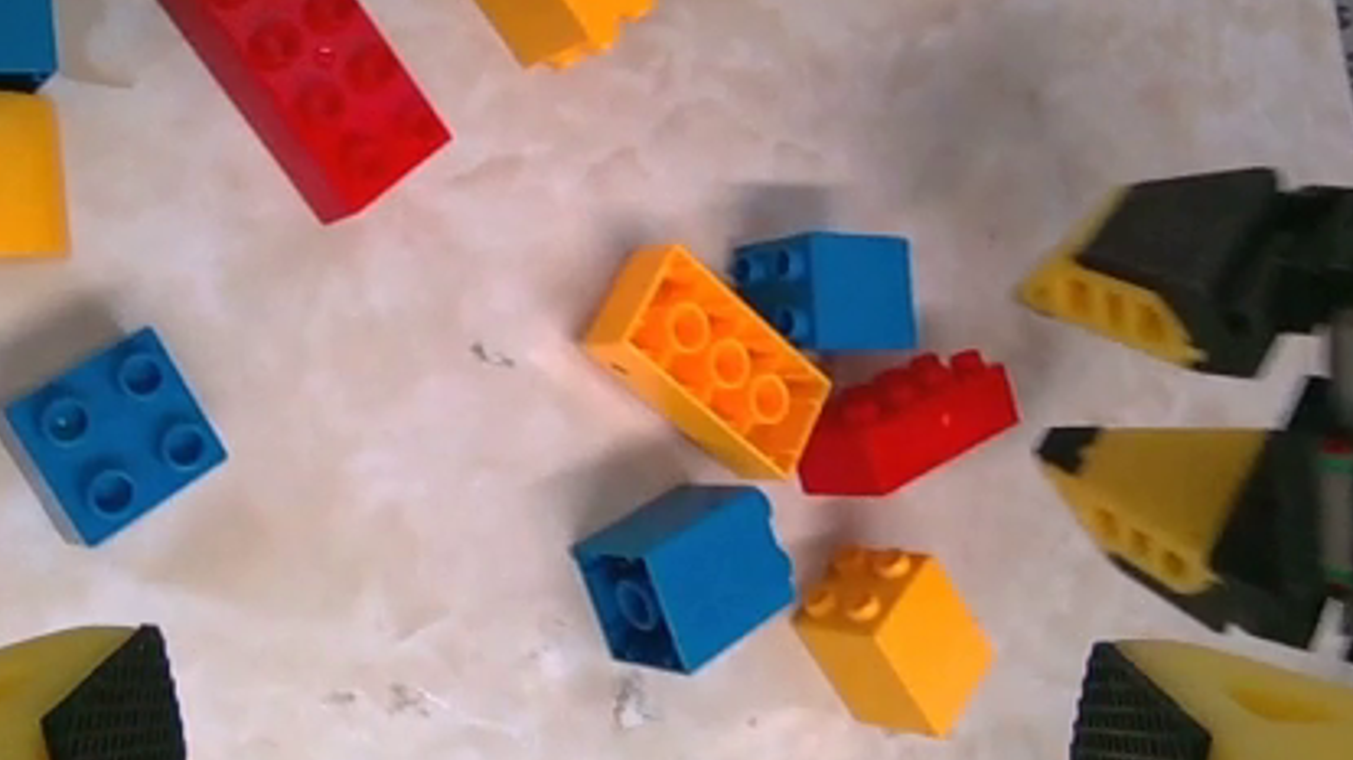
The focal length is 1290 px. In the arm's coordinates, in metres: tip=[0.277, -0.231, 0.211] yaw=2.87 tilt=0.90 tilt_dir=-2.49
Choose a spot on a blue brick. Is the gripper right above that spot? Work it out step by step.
Blue brick: pixel (112, 438)
Going straight down, the gripper lands at: (12, 576)
Offset right in the picture ≈ 0.011 m
Offset up in the picture ≈ 0.026 m
Picture right, in the arm's axes = (cos(yaw), sin(yaw)) = (cos(2.87), sin(2.87)) = (-0.963, 0.268)
Picture up, in the arm's axes = (-sin(yaw), cos(yaw)) = (-0.268, -0.963)
Move = offset right × picture right + offset up × picture up = 0.011 × (-0.963, 0.268) + 0.026 × (-0.268, -0.963) = (-0.018, -0.022) m
New position = tip + move = (0.277, -0.231) + (-0.018, -0.022) = (0.259, -0.253) m
Length of the move = √((-0.018)² + (-0.022)²) = 0.028 m
Lined up (within 0.02 m)? 0.028 ≥ 0.02, so no
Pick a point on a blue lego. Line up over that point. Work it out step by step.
Blue lego: pixel (686, 575)
Going straight down, the gripper lands at: (12, 576)
Offset right in the picture ≈ 0.142 m
Offset up in the picture ≈ -0.002 m
Picture right, in the arm's axes = (cos(yaw), sin(yaw)) = (cos(2.87), sin(2.87)) = (-0.963, 0.268)
Picture up, in the arm's axes = (-sin(yaw), cos(yaw)) = (-0.268, -0.963)
Move = offset right × picture right + offset up × picture up = 0.142 × (-0.963, 0.268) + (-0.002) × (-0.268, -0.963) = (-0.136, 0.040) m
New position = tip + move = (0.277, -0.231) + (-0.136, 0.040) = (0.141, -0.191) m
Length of the move = √((-0.136)² + 0.040²) = 0.142 m
Lined up to begin with (within 0.02 m)? 0.142 ≥ 0.02, so no
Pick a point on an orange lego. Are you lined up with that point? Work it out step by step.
Orange lego: pixel (673, 331)
Going straight down, the gripper lands at: (12, 576)
Offset right in the picture ≈ 0.152 m
Offset up in the picture ≈ 0.059 m
Picture right, in the arm's axes = (cos(yaw), sin(yaw)) = (cos(2.87), sin(2.87)) = (-0.963, 0.268)
Picture up, in the arm's axes = (-sin(yaw), cos(yaw)) = (-0.268, -0.963)
Move = offset right × picture right + offset up × picture up = 0.152 × (-0.963, 0.268) + 0.059 × (-0.268, -0.963) = (-0.162, -0.016) m
New position = tip + move = (0.277, -0.231) + (-0.162, -0.016) = (0.115, -0.247) m
Length of the move = √((-0.162)² + (-0.016)²) = 0.163 m
Lined up (within 0.02 m)? 0.163 ≥ 0.02, so no
